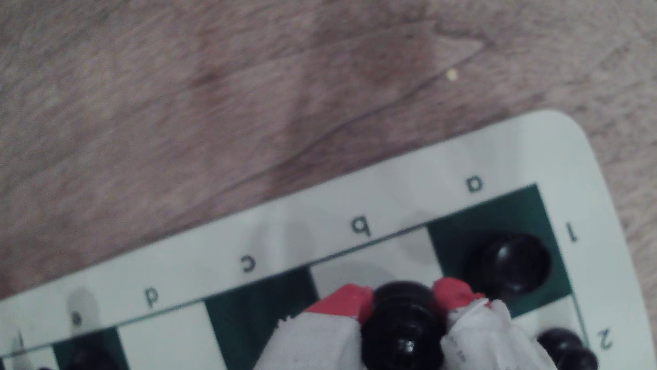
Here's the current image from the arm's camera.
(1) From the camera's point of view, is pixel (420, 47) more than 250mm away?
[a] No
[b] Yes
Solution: a
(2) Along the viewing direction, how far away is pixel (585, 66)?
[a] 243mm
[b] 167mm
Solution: b
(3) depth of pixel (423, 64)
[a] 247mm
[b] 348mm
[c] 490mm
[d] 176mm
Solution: d
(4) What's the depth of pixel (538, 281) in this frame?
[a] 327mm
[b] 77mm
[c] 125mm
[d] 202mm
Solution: c
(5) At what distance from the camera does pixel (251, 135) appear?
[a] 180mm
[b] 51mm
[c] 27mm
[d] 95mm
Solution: a
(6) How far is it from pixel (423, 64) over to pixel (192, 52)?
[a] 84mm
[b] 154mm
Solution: a
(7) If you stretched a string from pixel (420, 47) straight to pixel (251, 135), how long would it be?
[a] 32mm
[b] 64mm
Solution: b
